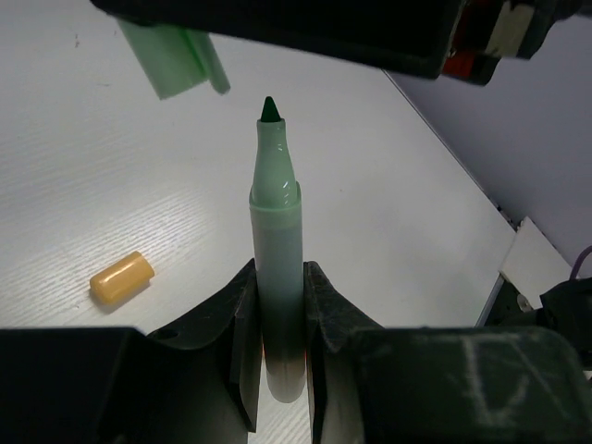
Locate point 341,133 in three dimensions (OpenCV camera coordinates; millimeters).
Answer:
(59, -128, 496)

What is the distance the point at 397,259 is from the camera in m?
0.44

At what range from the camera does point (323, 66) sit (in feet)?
1.80

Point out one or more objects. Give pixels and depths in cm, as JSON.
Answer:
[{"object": "uncapped green marker", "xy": [276, 213], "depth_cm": 9.6}, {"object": "loose orange cap", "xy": [121, 278], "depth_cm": 25.7}]

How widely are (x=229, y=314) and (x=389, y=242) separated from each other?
1.245 feet

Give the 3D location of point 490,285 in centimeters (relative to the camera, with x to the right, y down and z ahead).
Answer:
(27.5, 8.3, 51.4)

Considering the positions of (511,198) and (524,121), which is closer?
(524,121)

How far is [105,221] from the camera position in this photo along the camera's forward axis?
0.29m

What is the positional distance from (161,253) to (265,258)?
8.69 inches

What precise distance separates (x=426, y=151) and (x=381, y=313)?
0.32m

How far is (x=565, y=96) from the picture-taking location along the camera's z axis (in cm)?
55.1

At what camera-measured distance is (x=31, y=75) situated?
0.31 meters

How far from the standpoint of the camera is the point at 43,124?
296mm

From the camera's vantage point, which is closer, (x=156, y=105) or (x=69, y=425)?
(x=69, y=425)

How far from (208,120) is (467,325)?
393mm

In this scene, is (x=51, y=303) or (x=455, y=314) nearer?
(x=51, y=303)

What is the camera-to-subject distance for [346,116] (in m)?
0.52

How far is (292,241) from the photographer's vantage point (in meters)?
0.10
